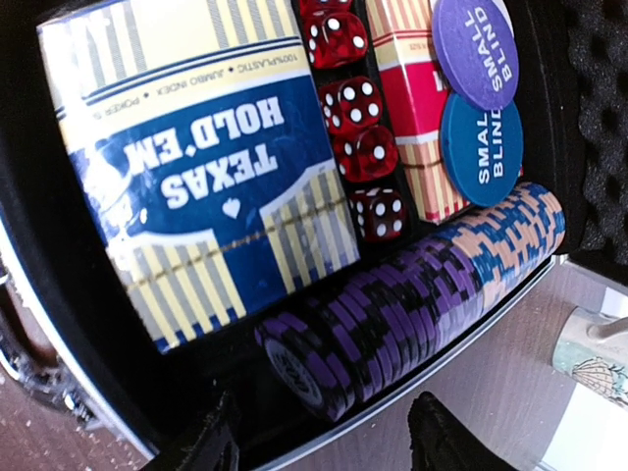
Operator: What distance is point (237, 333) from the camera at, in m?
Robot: 0.108 meters
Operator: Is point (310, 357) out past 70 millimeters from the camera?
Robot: yes
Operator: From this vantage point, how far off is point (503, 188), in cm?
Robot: 11.4 centimeters
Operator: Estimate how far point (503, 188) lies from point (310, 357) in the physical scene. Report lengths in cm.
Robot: 9.4 centimeters
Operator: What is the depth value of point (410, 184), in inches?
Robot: 4.5 inches
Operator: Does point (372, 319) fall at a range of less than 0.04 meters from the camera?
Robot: no
